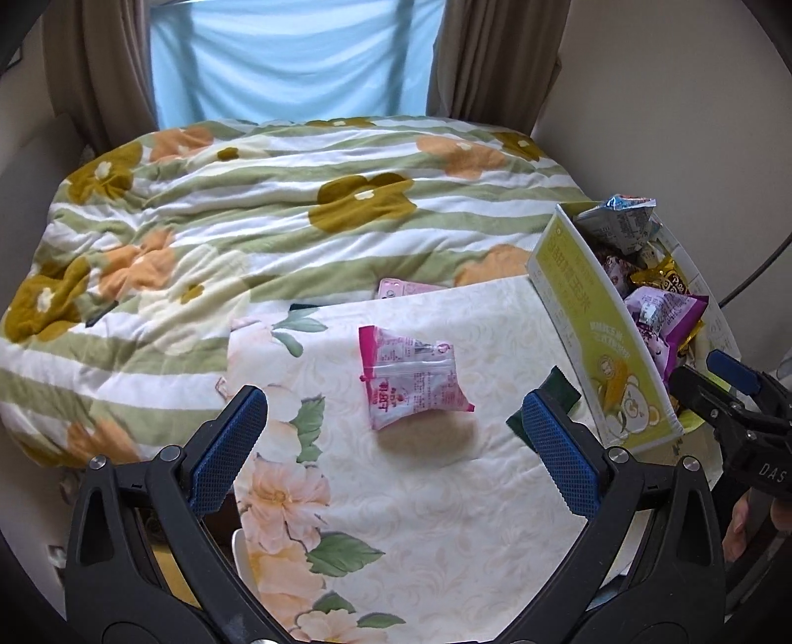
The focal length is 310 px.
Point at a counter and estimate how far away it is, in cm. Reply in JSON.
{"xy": [446, 520], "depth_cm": 22.8}
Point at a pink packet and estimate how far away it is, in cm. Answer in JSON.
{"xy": [411, 379], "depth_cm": 26.1}
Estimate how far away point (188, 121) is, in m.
0.949
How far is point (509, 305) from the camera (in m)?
0.378
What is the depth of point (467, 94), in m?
1.091
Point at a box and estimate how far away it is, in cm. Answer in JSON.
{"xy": [589, 337], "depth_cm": 29.5}
